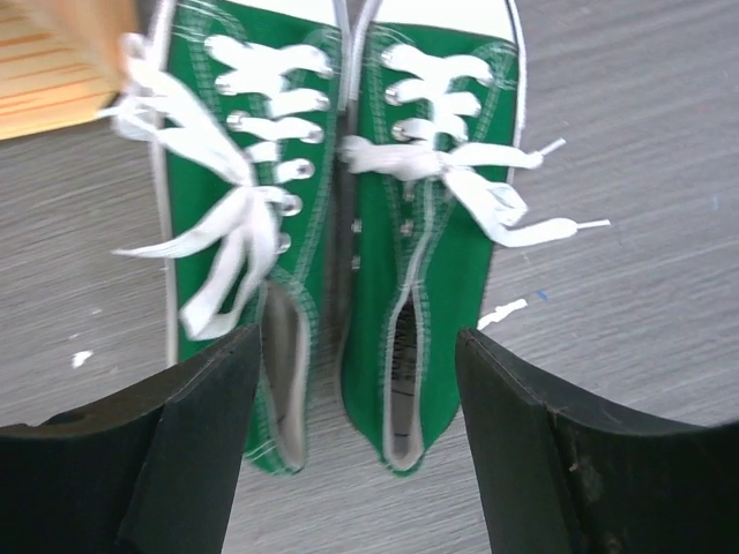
1. Along the approach direction, how far must the gripper still advance to reach the green sneakers at (450, 266) in centimetres? Tell me briefly.
Around 5.6 cm forward.
2. Which side would I find the green sneakers at (450, 266) on relative to my fingers, left or right? Tell me briefly.
Right.
